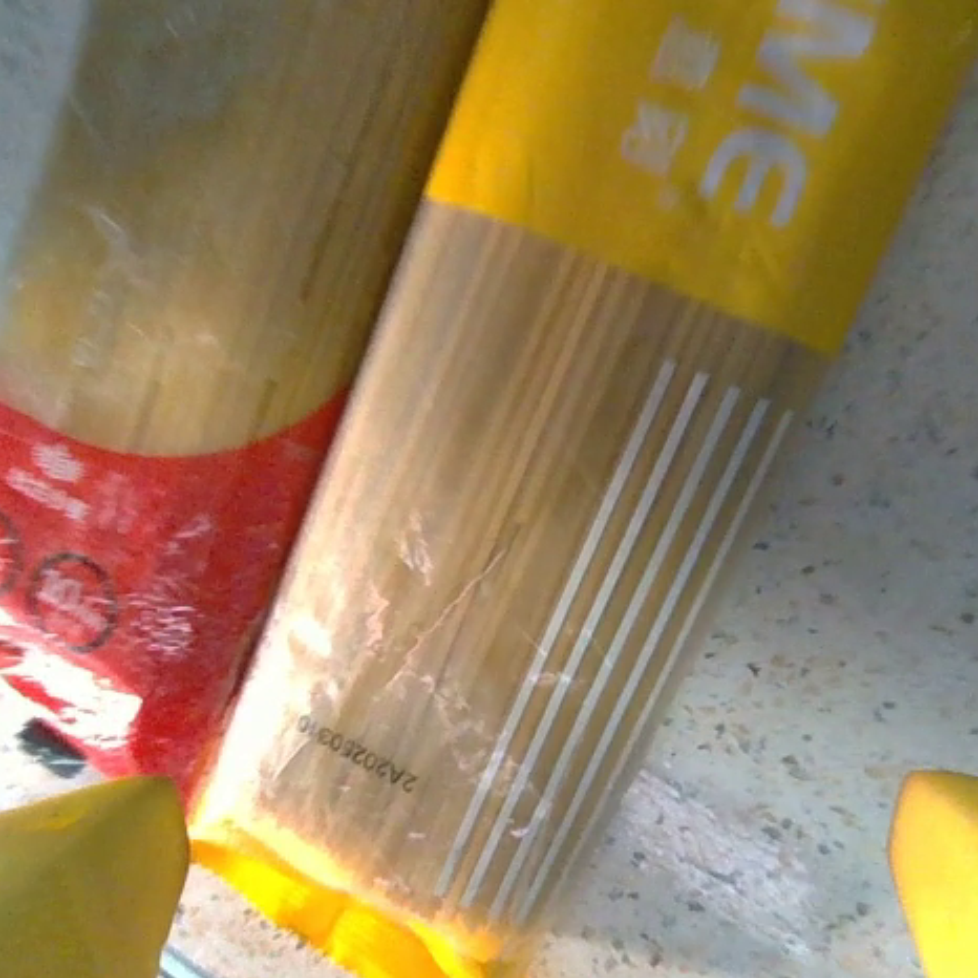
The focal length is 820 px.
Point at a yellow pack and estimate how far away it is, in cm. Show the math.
Position in the image: (626, 527)
Edge pixels: (370, 352), (739, 524)
Size in pixels = √((739 − 370)² + (524 − 352)²) = 407 px
Physical size ≈ 7.3 cm
Depth = focal length × physical size / size in pixels = 820 × 7.3 / 407 = 14.7 cm
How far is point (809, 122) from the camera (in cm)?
12.6
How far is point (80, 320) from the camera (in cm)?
15.9
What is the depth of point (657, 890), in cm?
17.3
